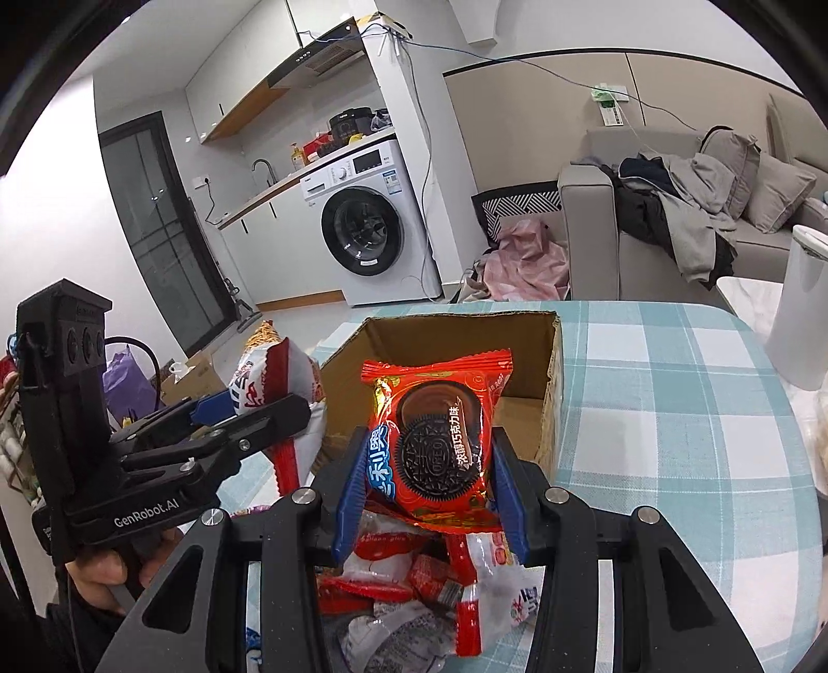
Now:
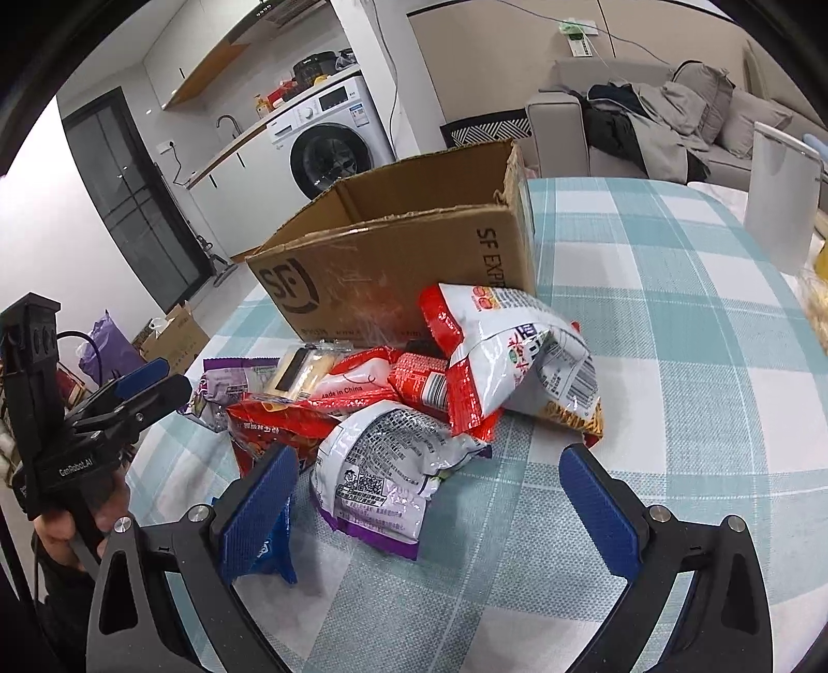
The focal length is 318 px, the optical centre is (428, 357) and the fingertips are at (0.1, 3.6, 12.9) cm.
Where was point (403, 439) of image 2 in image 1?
[419, 633]
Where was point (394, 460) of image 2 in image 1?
[410, 645]
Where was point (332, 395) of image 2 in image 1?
[359, 583]
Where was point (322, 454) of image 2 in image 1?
[353, 641]
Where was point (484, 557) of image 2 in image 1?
out of view
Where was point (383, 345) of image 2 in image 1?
[405, 530]
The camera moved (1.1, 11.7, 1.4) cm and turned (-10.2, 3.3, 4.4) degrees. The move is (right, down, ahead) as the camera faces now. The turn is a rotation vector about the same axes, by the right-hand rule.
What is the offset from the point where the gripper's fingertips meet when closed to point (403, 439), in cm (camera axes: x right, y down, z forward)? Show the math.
In image 1: (419, 633)
Lens distortion: too large to triangulate
Estimated depth ≈ 17.8 cm
Right of the camera = (x - centre x) * depth / focal length = (403 - 428) * 17.8 / 318 = -1.4 cm
Down from the camera = (y - centre y) * depth / focal length = (439 - 357) * 17.8 / 318 = 4.6 cm
From the fingertips = (right, down, depth) - fingertips = (-1.4, 4.6, 17.8) - (0.1, 3.6, 12.9) = (-1.5, 1.0, 4.9) cm
Between the fingers? no
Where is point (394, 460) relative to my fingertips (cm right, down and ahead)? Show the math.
In image 1: (410, 645)
Lens distortion: too large to triangulate
Estimated depth ≈ 17.2 cm
Right of the camera ≈ -1.9 cm
Down from the camera ≈ 5.8 cm
From the fingertips = (right, down, depth) - fingertips = (-1.9, 5.8, 17.2) - (0.1, 3.6, 12.9) = (-2.0, 2.2, 4.3) cm
Between the fingers? no
